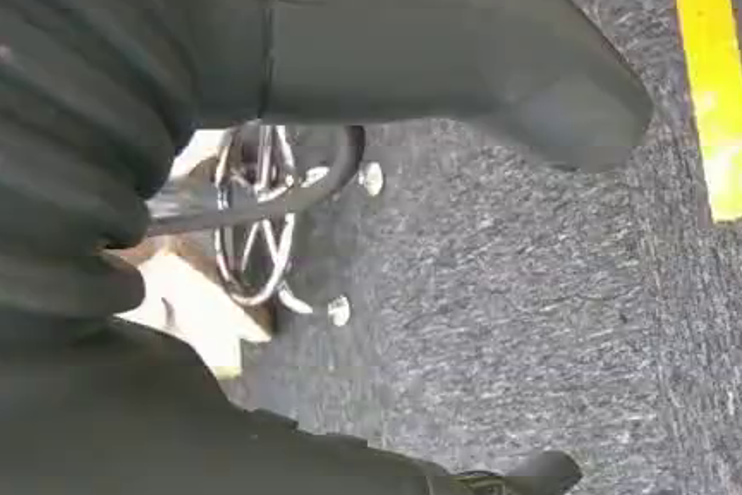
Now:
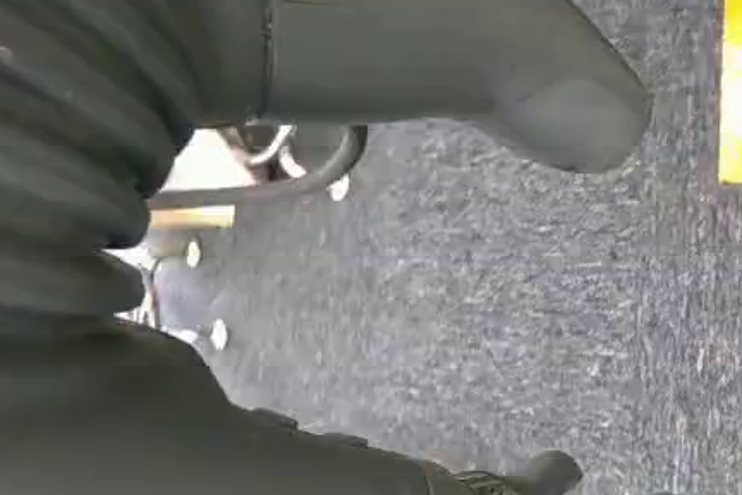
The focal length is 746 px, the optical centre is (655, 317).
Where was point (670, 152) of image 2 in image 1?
[660, 205]
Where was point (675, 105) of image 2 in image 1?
[657, 160]
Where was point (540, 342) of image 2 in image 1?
[565, 421]
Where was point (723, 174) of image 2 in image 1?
[717, 214]
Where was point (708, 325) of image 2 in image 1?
[731, 367]
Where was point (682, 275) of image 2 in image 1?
[696, 323]
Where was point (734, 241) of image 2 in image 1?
[740, 277]
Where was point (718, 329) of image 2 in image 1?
out of view
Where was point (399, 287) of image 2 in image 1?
[414, 398]
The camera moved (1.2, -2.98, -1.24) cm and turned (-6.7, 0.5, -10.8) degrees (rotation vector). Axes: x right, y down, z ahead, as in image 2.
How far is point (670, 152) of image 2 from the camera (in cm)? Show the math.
In image 1: (660, 205)
Lens distortion: small
Without the rotation = (660, 205) rotated by (6.7, -0.5, 10.8) degrees = (683, 117)
Disparity in y = 117 - 152 = -35 px
Pixels from centre = 117 - 317 = -200 px
Depth = (focal length * move down - pixels from centre * move ahead) / disparity = (746 * (-2.98) - (-200) * (-1.24)) / (-35) = (-2223.08 - 248) / (-35) = -2471.08 / (-35) = 70.6 cm
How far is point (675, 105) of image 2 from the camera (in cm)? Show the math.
In image 1: (657, 160)
Lens distortion: small
Without the rotation = (657, 160) rotated by (6.7, -0.5, 10.8) degrees = (689, 69)
Disparity in y = 69 - 105 = -36 px
Pixels from centre = 69 - 317 = -248 px
Depth = (focal length * move down - pixels from centre * move ahead) / disparity = (746 * (-2.98) - (-248) * (-1.24)) / (-36) = (-2223.08 - 307.52) / (-36) = -2530.6 / (-36) = 70.3 cm
